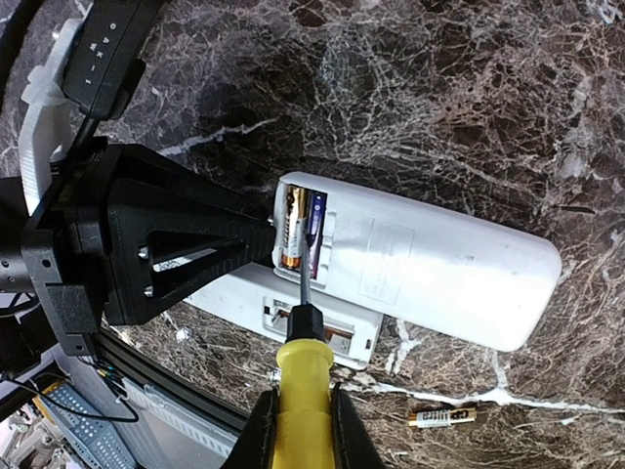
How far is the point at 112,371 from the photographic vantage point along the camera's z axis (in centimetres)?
38.8

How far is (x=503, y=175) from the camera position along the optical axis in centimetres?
12.1

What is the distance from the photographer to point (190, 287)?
0.149 meters

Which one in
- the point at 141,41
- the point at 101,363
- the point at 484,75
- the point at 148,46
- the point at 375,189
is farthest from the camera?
the point at 101,363

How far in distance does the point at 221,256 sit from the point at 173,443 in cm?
40.4

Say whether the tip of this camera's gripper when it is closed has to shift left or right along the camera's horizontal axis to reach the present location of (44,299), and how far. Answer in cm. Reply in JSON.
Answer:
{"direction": "left", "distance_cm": 9.3}

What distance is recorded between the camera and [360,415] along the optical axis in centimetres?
20.8

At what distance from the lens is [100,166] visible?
122 mm

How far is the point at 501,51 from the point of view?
0.336 feet

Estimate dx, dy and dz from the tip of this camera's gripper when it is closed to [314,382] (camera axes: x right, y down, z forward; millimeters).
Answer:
(3, -9, -3)

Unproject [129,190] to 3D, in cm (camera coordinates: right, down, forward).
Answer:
(-6.6, -1.7, 11.5)

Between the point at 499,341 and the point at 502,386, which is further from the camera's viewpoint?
the point at 502,386

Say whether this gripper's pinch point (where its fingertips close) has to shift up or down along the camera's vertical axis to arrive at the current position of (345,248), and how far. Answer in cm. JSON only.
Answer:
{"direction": "up", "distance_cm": 4.6}

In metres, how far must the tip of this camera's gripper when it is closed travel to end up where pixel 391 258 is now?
0.071

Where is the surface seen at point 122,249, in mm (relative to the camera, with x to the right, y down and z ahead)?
(-71, 6, 119)

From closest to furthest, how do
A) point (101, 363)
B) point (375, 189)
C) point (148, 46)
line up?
point (375, 189)
point (148, 46)
point (101, 363)

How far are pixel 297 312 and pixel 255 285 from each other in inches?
2.41

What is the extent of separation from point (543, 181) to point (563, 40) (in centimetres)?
6.0

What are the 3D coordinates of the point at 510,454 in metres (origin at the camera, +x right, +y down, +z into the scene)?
(0.144, 0.153, 0.167)

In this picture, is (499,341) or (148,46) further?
(148,46)

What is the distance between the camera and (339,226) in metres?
0.143

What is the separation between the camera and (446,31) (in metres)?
0.109

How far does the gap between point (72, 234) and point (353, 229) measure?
0.356 ft

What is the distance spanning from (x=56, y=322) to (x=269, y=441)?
0.310 ft

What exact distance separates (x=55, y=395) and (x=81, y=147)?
75.0 centimetres

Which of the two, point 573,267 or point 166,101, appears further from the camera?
point 166,101

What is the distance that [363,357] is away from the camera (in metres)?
0.163
